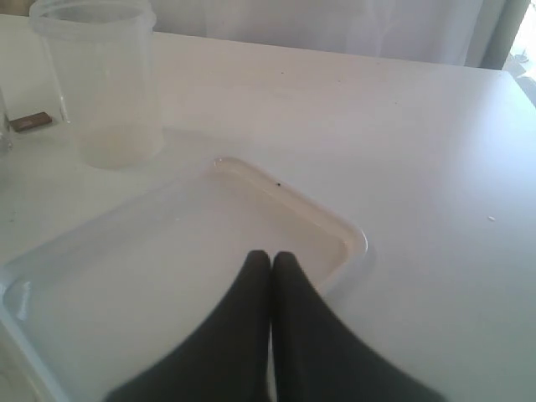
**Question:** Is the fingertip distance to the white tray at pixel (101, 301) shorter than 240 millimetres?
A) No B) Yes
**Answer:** B) Yes

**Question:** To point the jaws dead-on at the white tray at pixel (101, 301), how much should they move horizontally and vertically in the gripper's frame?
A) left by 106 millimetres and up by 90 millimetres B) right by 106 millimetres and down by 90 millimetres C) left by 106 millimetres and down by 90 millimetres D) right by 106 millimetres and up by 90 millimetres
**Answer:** C) left by 106 millimetres and down by 90 millimetres

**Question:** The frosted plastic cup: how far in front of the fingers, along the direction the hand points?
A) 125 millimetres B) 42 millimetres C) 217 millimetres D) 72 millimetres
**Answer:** C) 217 millimetres

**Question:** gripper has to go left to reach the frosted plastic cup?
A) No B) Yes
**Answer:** B) Yes

